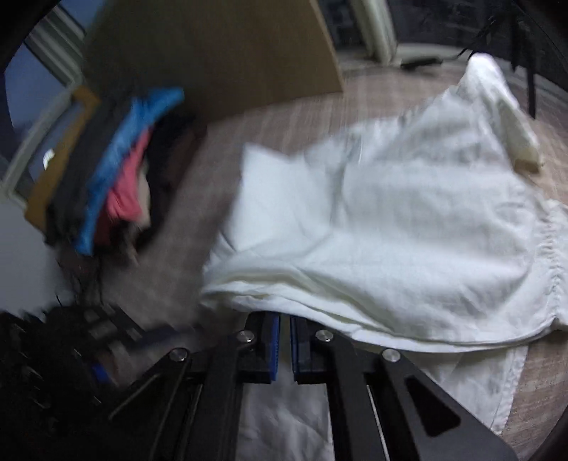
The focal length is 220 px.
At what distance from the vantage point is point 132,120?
0.231 meters

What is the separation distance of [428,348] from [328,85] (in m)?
0.330

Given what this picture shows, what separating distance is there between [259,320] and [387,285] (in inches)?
2.63

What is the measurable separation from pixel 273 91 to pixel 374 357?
1.200 feet

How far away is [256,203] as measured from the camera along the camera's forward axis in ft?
0.470

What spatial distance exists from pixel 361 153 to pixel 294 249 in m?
0.116

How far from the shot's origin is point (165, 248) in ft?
0.879

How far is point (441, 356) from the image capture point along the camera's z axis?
3.91 inches

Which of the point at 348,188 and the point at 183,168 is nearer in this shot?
the point at 348,188

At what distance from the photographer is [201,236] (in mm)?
247

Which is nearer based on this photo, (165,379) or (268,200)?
(165,379)

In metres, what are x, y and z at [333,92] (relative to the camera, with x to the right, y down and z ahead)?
(0.072, -0.215, 0.268)

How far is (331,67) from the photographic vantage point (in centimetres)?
23.4

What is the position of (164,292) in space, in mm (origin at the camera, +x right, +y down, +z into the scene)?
(-148, 69, 236)

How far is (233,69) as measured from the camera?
0.275 m

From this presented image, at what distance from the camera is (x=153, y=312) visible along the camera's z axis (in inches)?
9.09

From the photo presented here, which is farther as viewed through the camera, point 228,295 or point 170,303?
point 170,303

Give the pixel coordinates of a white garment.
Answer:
[408, 227]
